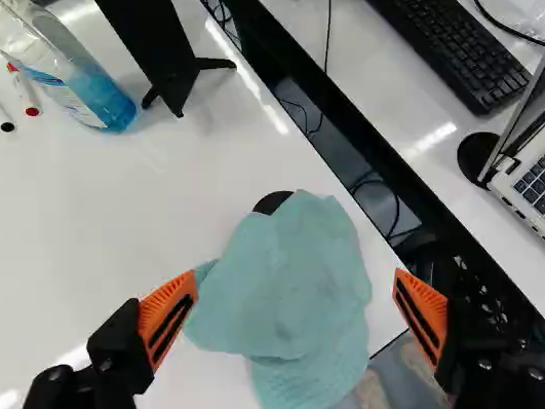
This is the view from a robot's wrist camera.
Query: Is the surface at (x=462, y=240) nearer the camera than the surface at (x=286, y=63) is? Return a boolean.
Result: true
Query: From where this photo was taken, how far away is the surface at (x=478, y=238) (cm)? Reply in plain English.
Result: I'd say 28.6 centimetres.
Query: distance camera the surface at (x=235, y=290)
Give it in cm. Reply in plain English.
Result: Approximately 26.7 centimetres.
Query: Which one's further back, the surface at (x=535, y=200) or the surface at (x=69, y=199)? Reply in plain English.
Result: The farther one is the surface at (x=69, y=199).
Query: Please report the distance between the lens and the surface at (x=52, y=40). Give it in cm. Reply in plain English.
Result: It's roughly 27.7 centimetres from the lens.
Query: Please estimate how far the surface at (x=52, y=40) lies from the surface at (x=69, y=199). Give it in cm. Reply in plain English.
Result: Approximately 18.9 centimetres.
